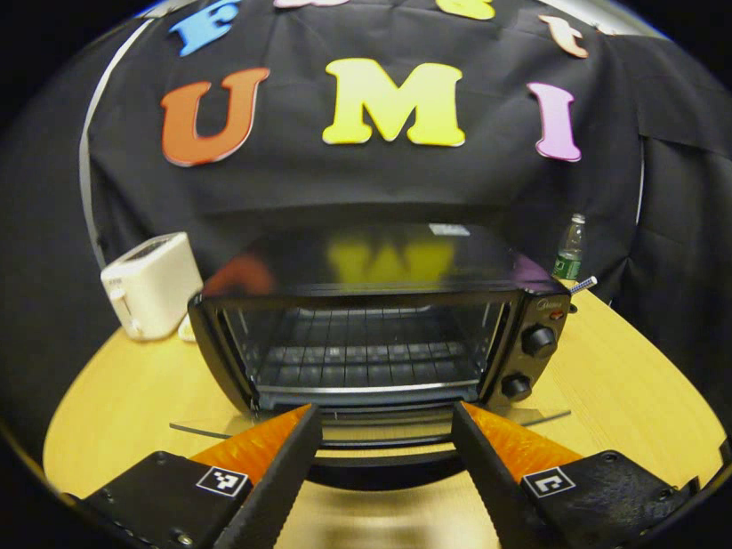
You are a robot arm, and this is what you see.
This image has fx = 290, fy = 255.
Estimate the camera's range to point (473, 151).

Roughly 603 millimeters

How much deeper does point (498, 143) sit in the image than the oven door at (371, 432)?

Roughly 338 millimeters

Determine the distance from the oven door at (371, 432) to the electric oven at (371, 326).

Roughly 162 millimeters

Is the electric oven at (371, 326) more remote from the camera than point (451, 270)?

Yes

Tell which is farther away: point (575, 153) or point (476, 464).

Point (575, 153)

